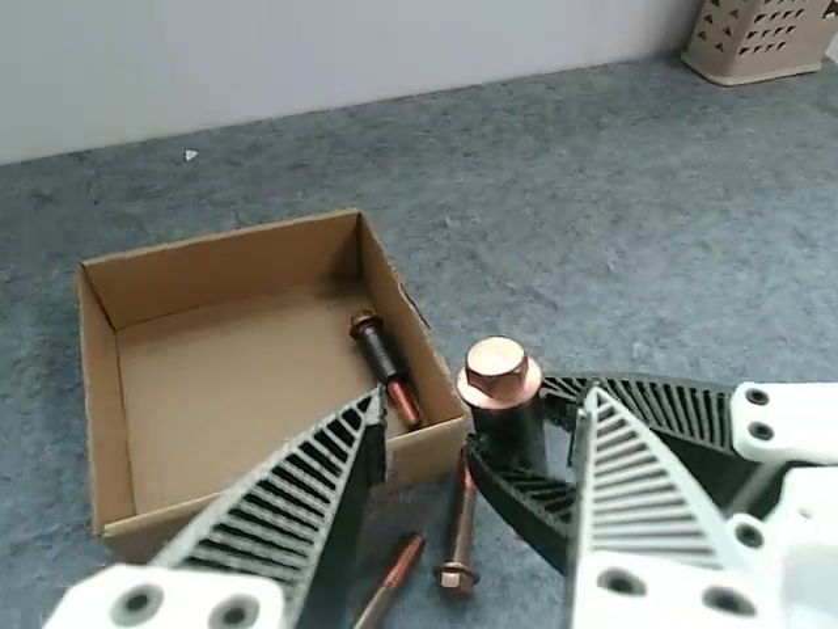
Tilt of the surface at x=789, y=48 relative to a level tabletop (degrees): 87
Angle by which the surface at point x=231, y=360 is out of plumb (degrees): 89
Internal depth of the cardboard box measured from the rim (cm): 5
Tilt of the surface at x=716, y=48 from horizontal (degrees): 87
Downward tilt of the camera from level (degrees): 50
